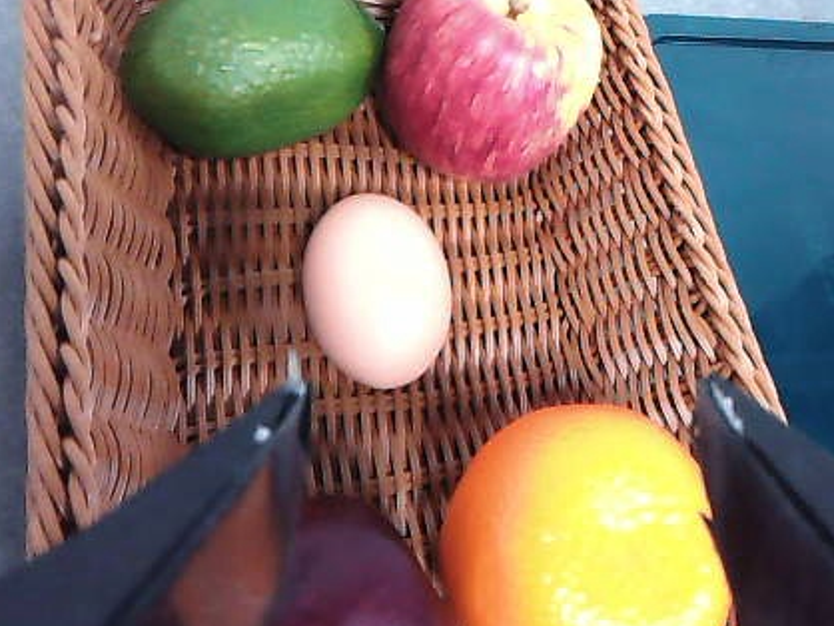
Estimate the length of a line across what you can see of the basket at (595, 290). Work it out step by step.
Real size ≈ 19.8 cm
Edges: (26, 202), (705, 202)
Apparent size = 705 - 26 = 679 px
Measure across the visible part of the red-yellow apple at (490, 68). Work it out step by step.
Real size ≈ 6.6 cm
Edges: (393, 25), (580, 108)
Apparent size = sqrt((580 - 393)^2 + (108 - 25)^2) = 205 px
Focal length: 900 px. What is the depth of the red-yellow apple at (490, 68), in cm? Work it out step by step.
Depth = focal length * real size / apparent size = 900 * 6.6 / 205 = 29.0 cm
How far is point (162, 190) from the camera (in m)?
0.283
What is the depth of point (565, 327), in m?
0.319
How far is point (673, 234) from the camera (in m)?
0.297
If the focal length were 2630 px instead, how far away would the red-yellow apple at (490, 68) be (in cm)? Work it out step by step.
Depth = focal length * real size / apparent size = 2630 * 6.6 / 205 = 84.7 cm
